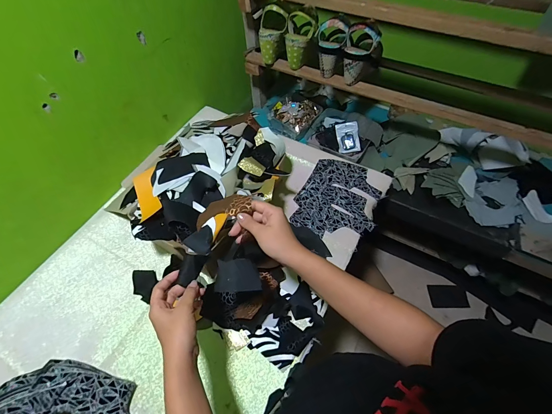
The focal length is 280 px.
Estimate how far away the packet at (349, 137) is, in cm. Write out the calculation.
Edges: (345, 122), (350, 153)
Real span: about 10.3 cm
Span in the image = sqrt((350 - 345)^2 + (153 - 122)^2) = 31 px
Depth = focal length * real span / span in the image = 280 * 10.3 / 31 = 93.0 cm
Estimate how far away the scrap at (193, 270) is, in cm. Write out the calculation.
Edges: (199, 254), (183, 287)
Real span: about 5.6 cm
Span in the image = sqrt((199 - 183)^2 + (287 - 254)^2) = 37 px
Depth = focal length * real span / span in the image = 280 * 5.6 / 37 = 42.4 cm
